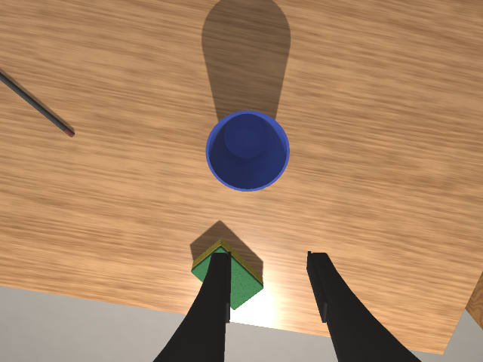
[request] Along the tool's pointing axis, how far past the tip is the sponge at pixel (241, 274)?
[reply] Roughly 33.0 cm ahead of the tips.
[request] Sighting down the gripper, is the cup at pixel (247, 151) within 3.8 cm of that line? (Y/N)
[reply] N
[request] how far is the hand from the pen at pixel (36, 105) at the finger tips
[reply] Roughly 43.7 cm.
